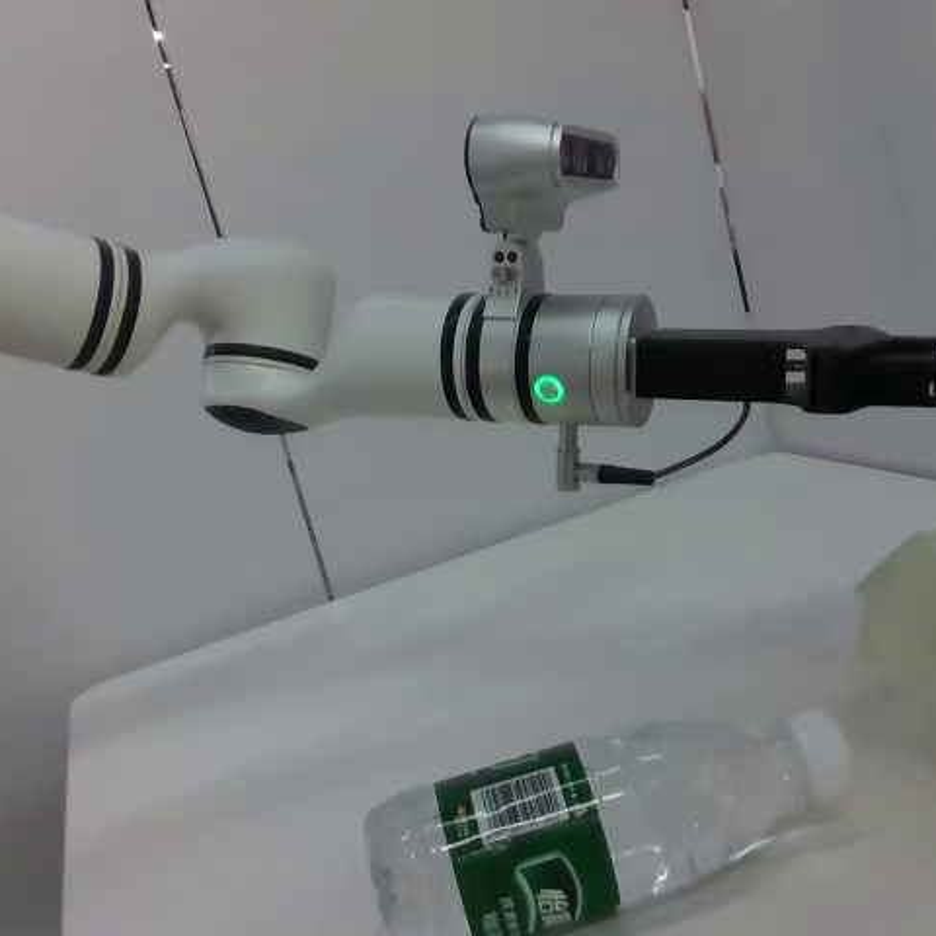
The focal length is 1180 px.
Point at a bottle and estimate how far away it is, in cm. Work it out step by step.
Position in the image: (613, 831)
Edge pixels: (378, 892), (845, 754)
Span in the image = sqrt((845 - 378)^2 + (892 - 754)^2) = 487 px
Physical span: about 17.2 cm
Depth = focal length * physical span / span in the image = 1180 * 17.2 / 487 = 41.7 cm
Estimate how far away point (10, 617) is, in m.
0.859
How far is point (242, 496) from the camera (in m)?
0.902
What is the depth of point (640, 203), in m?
0.961
